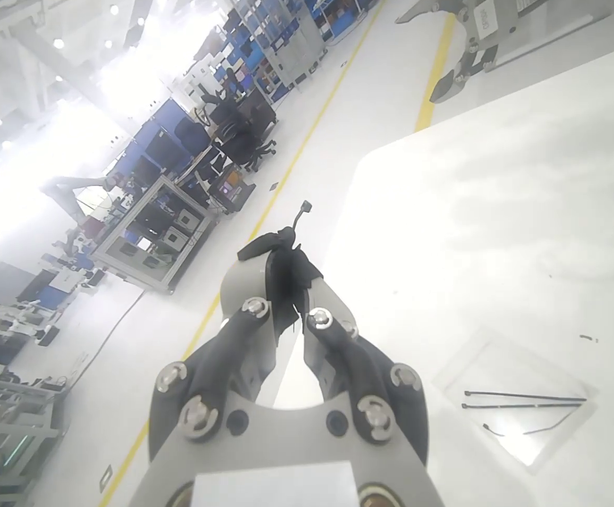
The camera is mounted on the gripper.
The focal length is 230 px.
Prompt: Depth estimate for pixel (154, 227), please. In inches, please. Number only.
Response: 114.1

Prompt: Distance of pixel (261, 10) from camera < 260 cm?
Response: Nope.

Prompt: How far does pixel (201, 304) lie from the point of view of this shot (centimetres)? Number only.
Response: 222.5

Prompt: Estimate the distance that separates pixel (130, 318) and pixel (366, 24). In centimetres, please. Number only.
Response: 671.5

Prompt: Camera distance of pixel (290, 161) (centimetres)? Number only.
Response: 297.6

